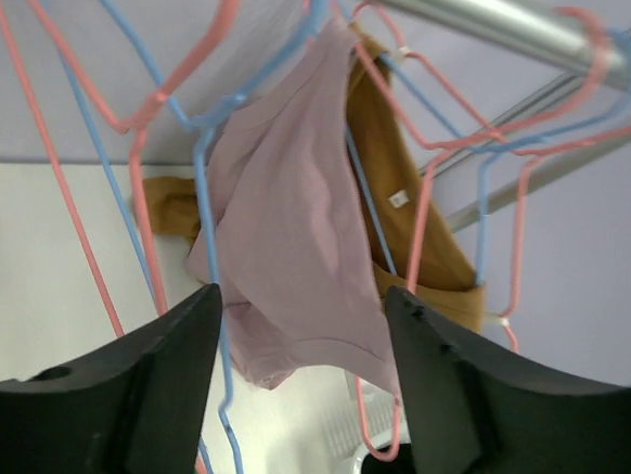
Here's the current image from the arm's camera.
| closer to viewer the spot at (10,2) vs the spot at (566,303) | The spot at (10,2) |
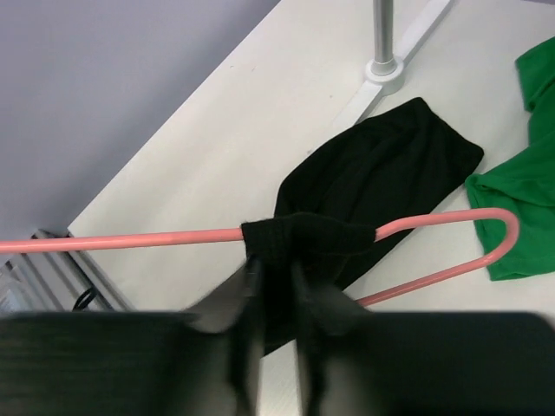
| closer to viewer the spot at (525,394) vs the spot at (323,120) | The spot at (525,394) |
